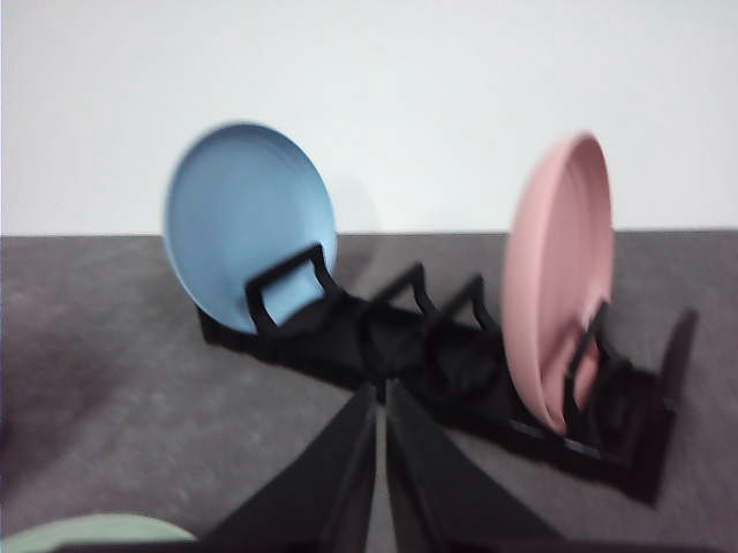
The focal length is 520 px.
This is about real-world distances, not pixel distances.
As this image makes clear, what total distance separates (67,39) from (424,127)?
19.89 inches

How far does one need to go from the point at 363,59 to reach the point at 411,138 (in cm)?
11.7

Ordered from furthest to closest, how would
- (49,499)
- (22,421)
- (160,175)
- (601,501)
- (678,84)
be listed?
(160,175), (678,84), (22,421), (49,499), (601,501)

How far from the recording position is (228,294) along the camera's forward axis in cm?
48.1

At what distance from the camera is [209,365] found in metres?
0.48

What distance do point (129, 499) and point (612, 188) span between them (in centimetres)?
64.1

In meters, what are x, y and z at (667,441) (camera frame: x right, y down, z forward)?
(0.167, 0.097, 0.303)

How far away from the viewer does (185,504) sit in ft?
1.11

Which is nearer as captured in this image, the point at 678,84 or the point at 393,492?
the point at 393,492

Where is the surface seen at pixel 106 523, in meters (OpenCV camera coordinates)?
(-0.155, 0.142, 0.299)

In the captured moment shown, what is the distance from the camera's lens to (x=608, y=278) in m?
0.42

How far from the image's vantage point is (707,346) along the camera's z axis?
0.46m

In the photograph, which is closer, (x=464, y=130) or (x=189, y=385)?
(x=189, y=385)

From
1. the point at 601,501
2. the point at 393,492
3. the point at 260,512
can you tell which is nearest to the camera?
the point at 260,512

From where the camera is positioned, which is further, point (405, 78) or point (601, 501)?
point (405, 78)

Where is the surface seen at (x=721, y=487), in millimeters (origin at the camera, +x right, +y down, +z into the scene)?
(214, 133, 326)

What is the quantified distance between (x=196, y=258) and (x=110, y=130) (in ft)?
1.40

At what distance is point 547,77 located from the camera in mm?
649

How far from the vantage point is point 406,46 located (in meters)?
0.66

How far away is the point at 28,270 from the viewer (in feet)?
2.30

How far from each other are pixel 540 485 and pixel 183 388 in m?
0.29

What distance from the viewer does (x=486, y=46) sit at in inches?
25.42

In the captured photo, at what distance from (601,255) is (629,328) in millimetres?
114
